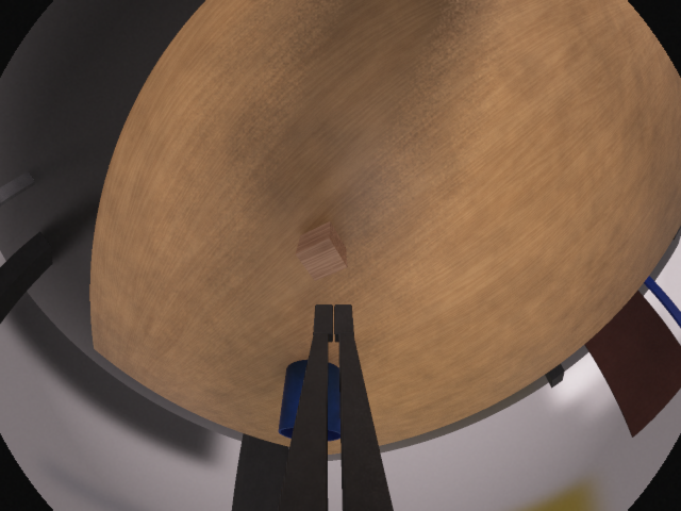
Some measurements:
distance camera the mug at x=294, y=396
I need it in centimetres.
I'd say 25.6 centimetres.

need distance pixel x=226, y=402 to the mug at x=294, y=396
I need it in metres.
approx 0.298 metres

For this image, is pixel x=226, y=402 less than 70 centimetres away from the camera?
Yes.

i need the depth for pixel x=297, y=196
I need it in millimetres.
I'd estimate 178 millimetres.

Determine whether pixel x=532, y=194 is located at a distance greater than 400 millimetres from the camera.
No.

